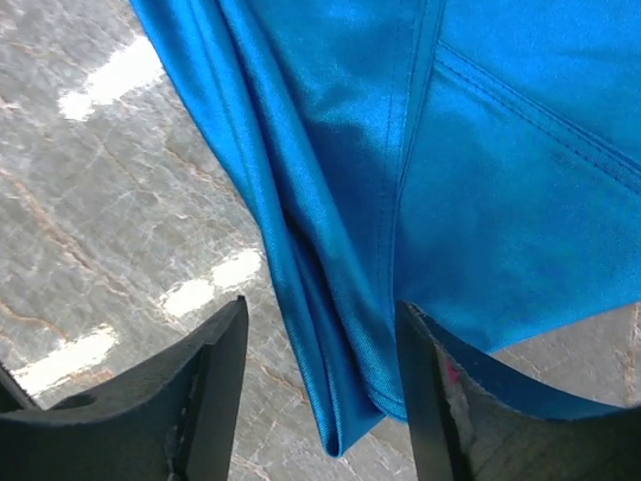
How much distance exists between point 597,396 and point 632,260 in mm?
69

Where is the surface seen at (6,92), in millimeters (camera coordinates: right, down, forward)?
(-116, -55, 172)

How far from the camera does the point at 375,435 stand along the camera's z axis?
21.0 centimetres

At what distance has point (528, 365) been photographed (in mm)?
196

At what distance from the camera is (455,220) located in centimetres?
17.2

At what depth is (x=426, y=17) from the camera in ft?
0.511

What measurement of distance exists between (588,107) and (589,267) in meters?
0.058

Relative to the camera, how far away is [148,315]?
7.74 inches

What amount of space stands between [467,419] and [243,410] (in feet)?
0.506

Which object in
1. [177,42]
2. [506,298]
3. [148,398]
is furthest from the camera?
[506,298]

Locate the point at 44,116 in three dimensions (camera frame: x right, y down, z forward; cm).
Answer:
(-10.3, -4.6, 17.4)

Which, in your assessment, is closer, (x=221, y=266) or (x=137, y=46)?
(x=137, y=46)

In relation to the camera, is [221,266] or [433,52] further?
[221,266]

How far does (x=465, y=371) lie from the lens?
0.088 meters

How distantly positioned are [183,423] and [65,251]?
0.136 metres

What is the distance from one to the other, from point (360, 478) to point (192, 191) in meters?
0.153

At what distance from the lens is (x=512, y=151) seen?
166mm

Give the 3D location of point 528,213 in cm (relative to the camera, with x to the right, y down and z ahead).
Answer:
(7.7, -1.0, 17.0)

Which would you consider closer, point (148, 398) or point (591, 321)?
point (148, 398)

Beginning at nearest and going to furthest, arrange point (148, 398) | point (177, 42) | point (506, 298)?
1. point (148, 398)
2. point (177, 42)
3. point (506, 298)

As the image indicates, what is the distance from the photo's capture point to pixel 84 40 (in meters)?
0.165

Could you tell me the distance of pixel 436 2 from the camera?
15.5 cm

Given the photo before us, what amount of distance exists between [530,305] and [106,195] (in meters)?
0.170
